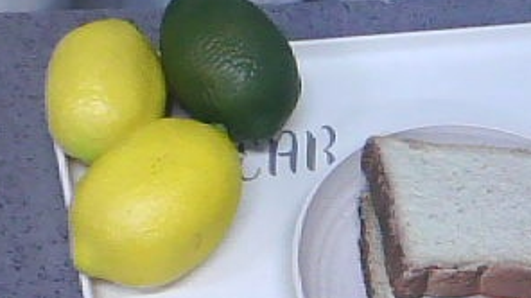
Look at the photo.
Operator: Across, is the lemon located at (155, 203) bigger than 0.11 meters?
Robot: No.
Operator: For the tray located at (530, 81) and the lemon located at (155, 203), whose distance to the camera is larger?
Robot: tray
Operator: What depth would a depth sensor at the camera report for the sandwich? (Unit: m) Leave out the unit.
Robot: 0.396
